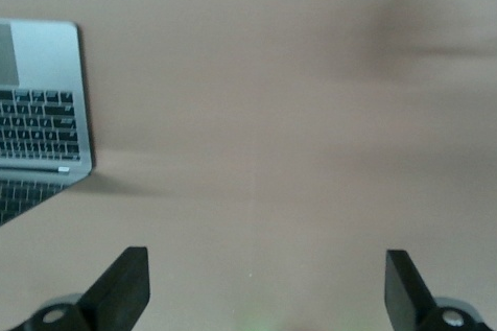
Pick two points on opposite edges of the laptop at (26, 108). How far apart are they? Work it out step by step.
Physical span ≈ 23.9 cm
Opposite edges: (26, 20), (26, 210)
Span in pixels = 210 − 20 = 190 px
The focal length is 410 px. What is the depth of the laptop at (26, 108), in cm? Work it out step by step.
Distance from the camera = focal length × physical span / span in pixels = 410 × 23.9 / 190 = 51.6 cm
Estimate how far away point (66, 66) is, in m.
0.531
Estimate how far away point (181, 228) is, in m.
0.611
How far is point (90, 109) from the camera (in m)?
0.557
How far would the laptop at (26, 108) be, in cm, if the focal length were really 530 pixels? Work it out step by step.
Distance from the camera = focal length × physical span / span in pixels = 530 × 23.9 / 190 = 66.7 cm
